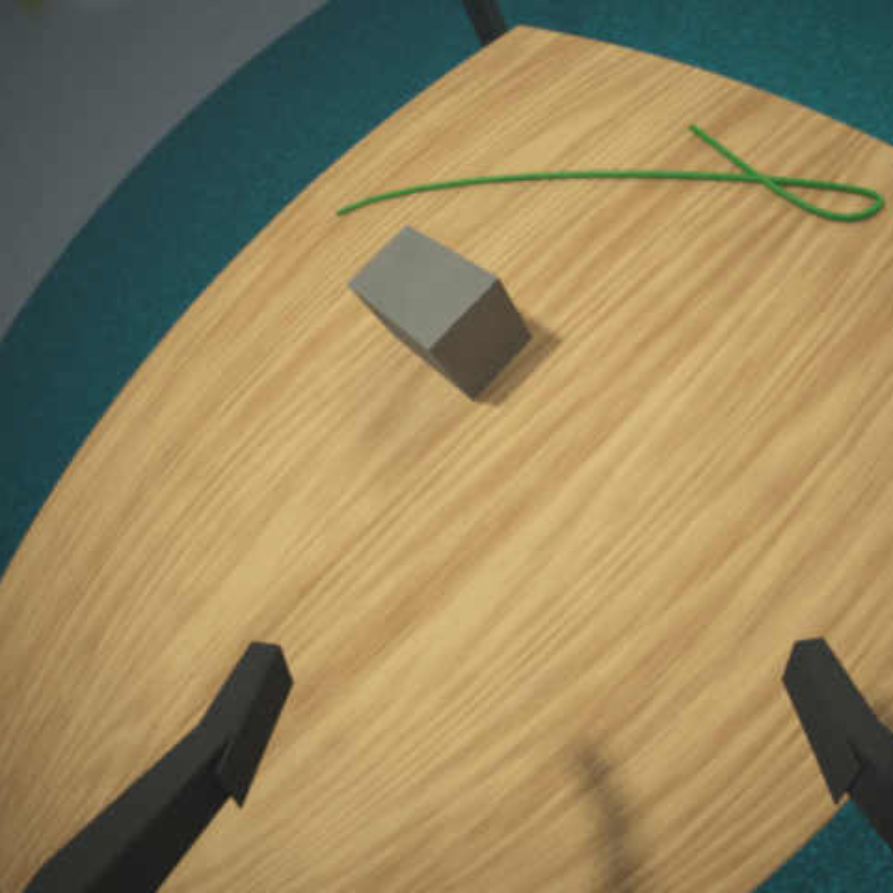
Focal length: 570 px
required lateral move for the block near (x=443, y=309): left
required lateral move for pixel (x=719, y=547): right
required lateral move for pixel (x=168, y=466): left
required lateral move for pixel (x=765, y=326): right
